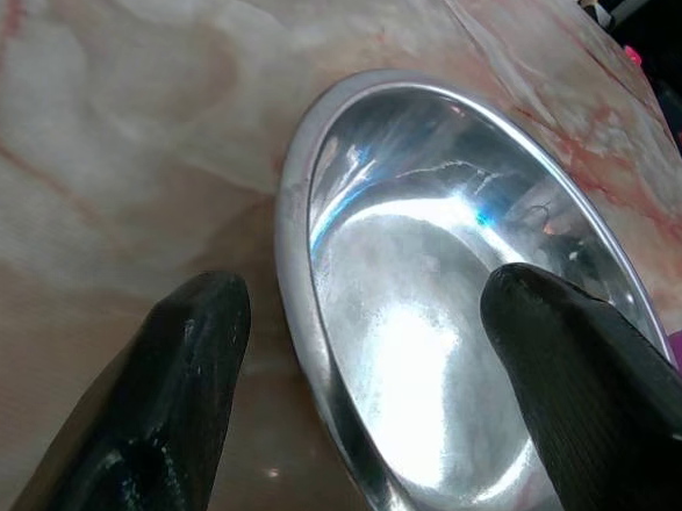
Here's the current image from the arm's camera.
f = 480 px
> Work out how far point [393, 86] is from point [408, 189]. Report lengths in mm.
47 mm
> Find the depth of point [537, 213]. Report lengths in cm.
20.3 cm
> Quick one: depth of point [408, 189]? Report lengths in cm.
18.8 cm
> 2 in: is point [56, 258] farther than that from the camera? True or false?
True
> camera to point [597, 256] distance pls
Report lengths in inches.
7.8 in
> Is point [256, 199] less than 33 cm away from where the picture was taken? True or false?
True
